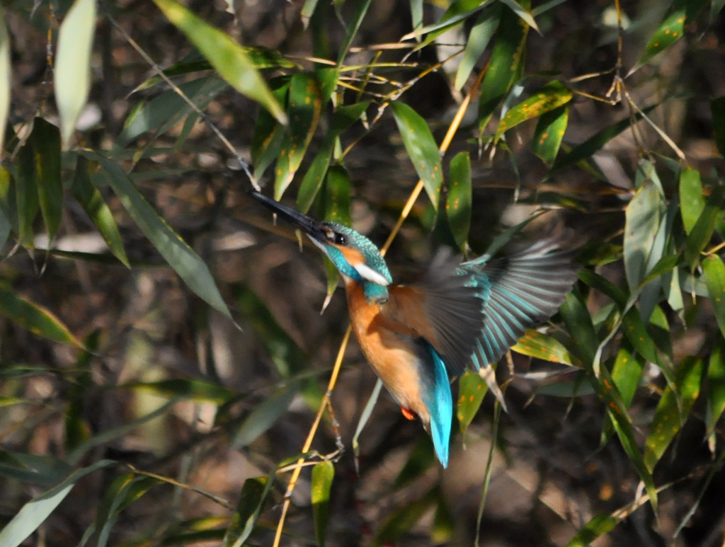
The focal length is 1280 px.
Looking at this picture, how long is the dark green leaf @ (420, 149)? A rough figure will do. Answer: About 6 centimetres.
I'd like the real length of the green bamboo leaf @ (161, 235), please. A rough figure will do. Answer: About 11 centimetres.
The yellow-green leaf @ (297, 129), length end to end? A rough figure will do. Answer: About 6 centimetres.
Length of the kingfisher bird? A rough figure will do. Answer: About 16 centimetres.
